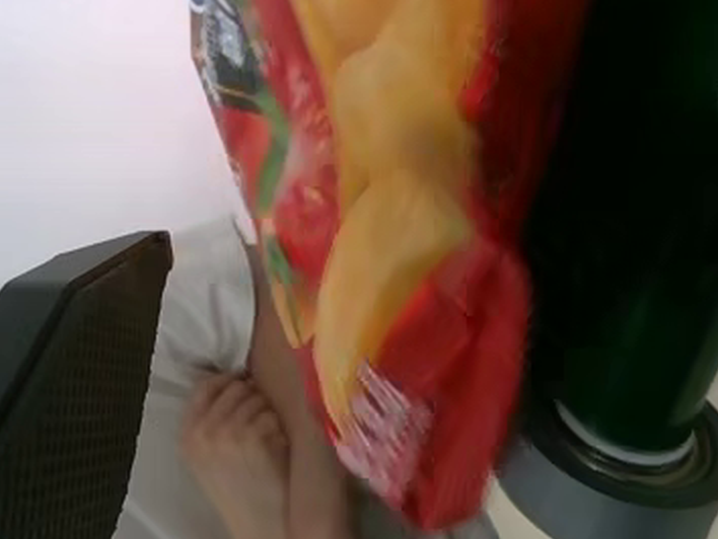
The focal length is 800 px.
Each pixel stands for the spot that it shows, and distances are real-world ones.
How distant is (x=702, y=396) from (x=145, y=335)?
0.239 feet

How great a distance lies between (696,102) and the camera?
84 millimetres

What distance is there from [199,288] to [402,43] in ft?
1.973

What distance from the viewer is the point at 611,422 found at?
0.109 metres

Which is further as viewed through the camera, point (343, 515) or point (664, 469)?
point (343, 515)

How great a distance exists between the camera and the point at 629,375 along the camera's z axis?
0.347 feet

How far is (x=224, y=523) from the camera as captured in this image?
2.346ft

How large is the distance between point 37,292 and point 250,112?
0.088 m

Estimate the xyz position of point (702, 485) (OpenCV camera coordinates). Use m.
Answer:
(0.046, 0.029, 0.110)

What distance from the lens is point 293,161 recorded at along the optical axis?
134 mm

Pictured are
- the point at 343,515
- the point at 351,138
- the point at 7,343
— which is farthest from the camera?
the point at 343,515

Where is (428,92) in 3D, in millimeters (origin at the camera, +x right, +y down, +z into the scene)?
(7, -18, 82)

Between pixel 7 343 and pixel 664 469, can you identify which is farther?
pixel 664 469

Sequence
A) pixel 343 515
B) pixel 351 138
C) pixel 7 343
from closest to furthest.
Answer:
pixel 7 343, pixel 351 138, pixel 343 515

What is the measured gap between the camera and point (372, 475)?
0.313ft

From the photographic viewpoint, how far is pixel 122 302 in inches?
3.52

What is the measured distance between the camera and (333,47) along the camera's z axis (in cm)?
10.8

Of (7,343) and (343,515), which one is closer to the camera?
(7,343)

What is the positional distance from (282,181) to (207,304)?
543mm

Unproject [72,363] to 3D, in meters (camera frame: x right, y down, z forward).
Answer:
(-0.026, 0.009, 0.076)

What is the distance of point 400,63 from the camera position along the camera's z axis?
8.6 centimetres
